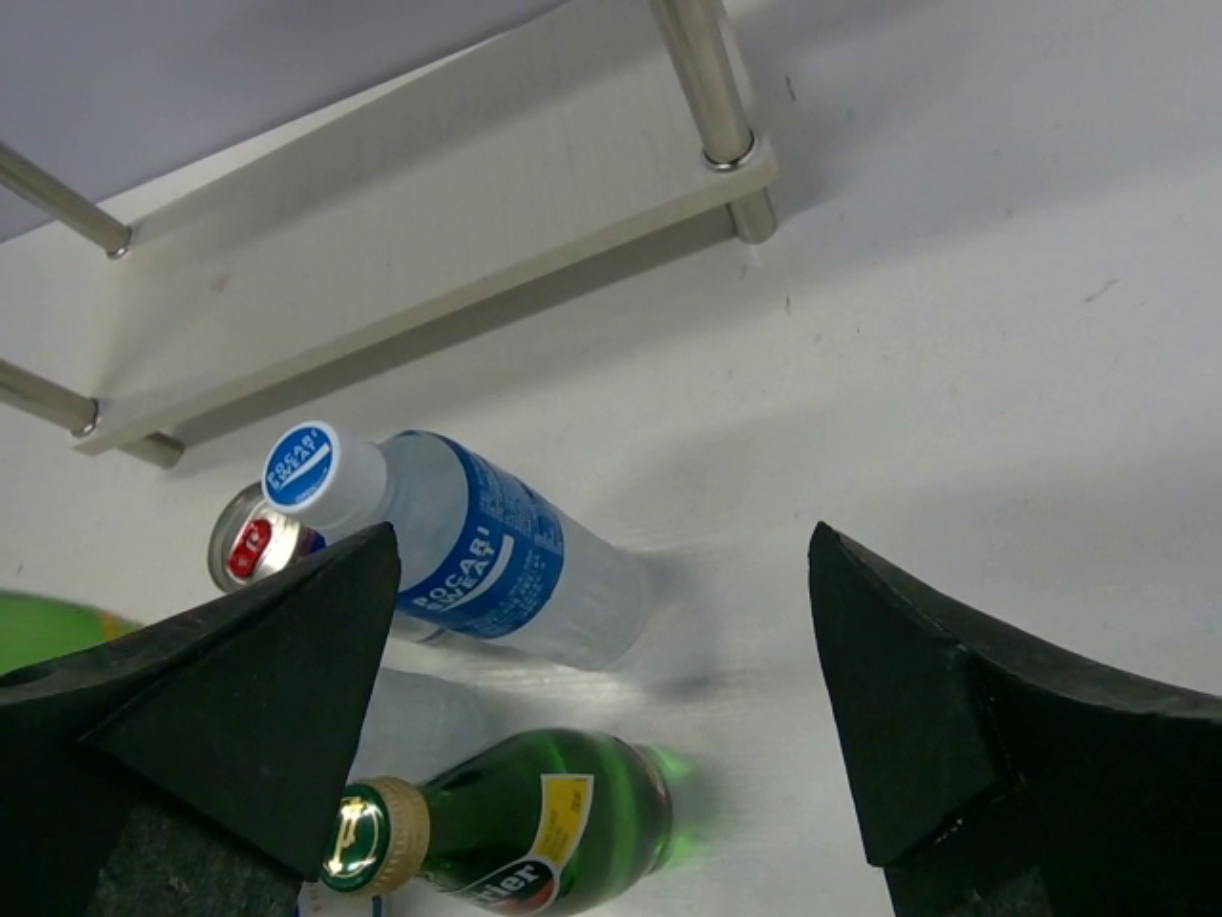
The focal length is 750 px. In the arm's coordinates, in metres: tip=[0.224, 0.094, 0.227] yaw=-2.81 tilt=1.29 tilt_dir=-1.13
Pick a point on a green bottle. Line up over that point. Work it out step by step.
Green bottle: pixel (548, 822)
Where the gripper would land: (802, 671)
Gap right in the image ≈ -0.065 m
Gap up in the image ≈ -0.057 m
Image right, in the arm's axes = (cos(yaw), sin(yaw)) = (cos(-2.81), sin(-2.81)) = (-0.946, -0.326)
Image up, in the arm's axes = (-sin(yaw), cos(yaw)) = (0.326, -0.946)
Move = gap right × image right + gap up × image up = -0.065 × (-0.946, -0.326) + (-0.057) × (0.326, -0.946) = (0.043, 0.075) m
Goal = tip + move = (0.224, 0.094) + (0.043, 0.075) = (0.267, 0.169) m
Distance to move = √(0.043² + 0.075²) = 0.086 m
Lined up to begin with (within 0.02 m)? 0.086 ≥ 0.02, so no
